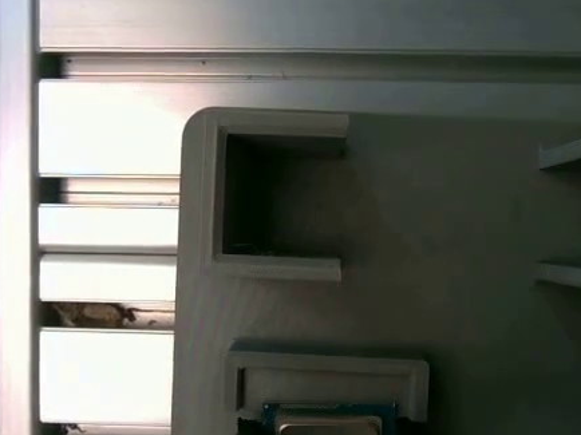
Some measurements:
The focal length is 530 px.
**What depth does the camera see the raised square pocket located at (327,380) at? Use centimetres. Digits only.**
15.0

**The spot at pixel (39,119) is less than 11 centimeters from camera, true?**
no

**What is the depth value of the spot at pixel (518,245)? Use centimetres. Digits only.**
15.8

**How far is the spot at pixel (461,67) from where the picture was taken? Use centimetres. Digits only.**
16.6

**what depth is the spot at pixel (20,228) at
Use centimetres. Digits only.**
17.0

**depth of the spot at pixel (86,188)
Use centimetres. Digits only.**
17.1

